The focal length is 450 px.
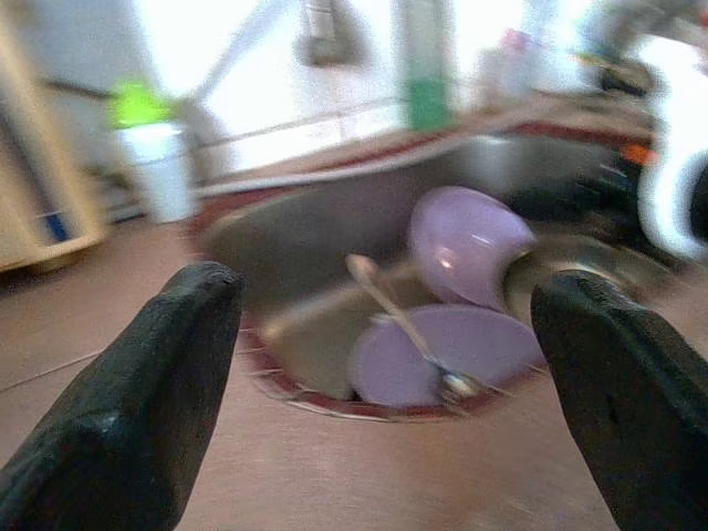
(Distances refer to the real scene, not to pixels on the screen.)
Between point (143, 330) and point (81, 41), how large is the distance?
1.446 feet

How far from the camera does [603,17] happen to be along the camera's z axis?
572mm

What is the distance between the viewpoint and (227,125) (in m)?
0.48

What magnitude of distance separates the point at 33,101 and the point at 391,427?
0.28 meters

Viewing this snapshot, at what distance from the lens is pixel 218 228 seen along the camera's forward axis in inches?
16.13

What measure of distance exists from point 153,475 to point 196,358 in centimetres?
1.8

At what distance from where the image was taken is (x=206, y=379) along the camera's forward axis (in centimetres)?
7.7

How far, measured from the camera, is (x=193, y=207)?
1.312ft

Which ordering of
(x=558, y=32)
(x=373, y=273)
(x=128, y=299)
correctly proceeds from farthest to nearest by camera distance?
1. (x=558, y=32)
2. (x=373, y=273)
3. (x=128, y=299)

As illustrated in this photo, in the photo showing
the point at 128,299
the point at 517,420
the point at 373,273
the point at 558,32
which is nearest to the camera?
the point at 517,420

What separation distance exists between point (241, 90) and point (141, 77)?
10.0 cm

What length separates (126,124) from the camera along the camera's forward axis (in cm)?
34.4

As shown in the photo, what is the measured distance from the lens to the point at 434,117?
0.56 metres

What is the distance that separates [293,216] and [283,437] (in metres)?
0.31

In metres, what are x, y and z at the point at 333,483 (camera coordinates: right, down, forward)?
(-0.008, 0.075, 0.153)

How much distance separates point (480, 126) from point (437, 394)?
34.4cm

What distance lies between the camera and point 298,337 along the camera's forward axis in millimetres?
445

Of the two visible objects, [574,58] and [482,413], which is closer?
[482,413]

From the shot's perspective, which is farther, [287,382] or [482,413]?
[287,382]

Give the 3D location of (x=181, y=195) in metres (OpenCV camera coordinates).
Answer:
(-0.152, -0.062, 0.385)

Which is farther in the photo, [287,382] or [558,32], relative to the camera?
[558,32]

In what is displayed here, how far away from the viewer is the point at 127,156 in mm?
353

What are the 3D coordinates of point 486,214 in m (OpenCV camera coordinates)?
(0.148, -0.060, 0.509)
